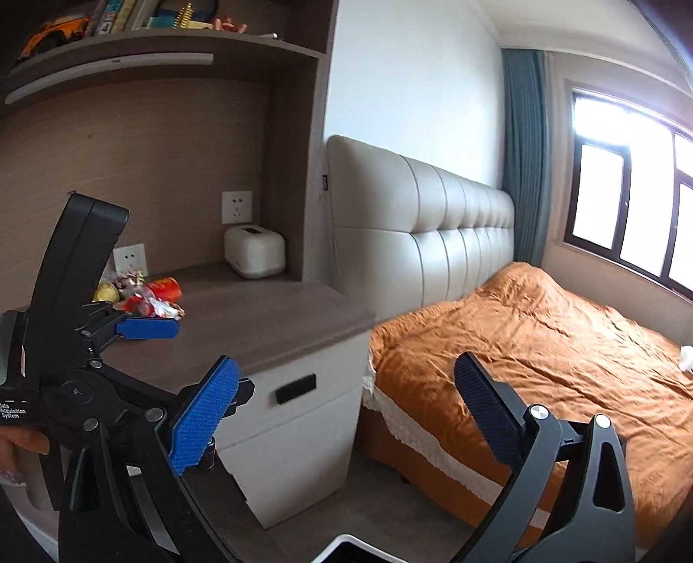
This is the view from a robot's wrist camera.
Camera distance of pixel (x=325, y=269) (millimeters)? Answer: 796 mm.
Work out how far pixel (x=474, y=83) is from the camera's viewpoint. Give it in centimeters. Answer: 118 cm.
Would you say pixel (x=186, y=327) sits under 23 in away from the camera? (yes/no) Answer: Yes.
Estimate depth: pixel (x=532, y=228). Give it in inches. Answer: 67 in.
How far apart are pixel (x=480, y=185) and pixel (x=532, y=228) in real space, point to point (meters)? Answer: 0.85 m.
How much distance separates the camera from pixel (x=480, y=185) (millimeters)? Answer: 1290 mm.
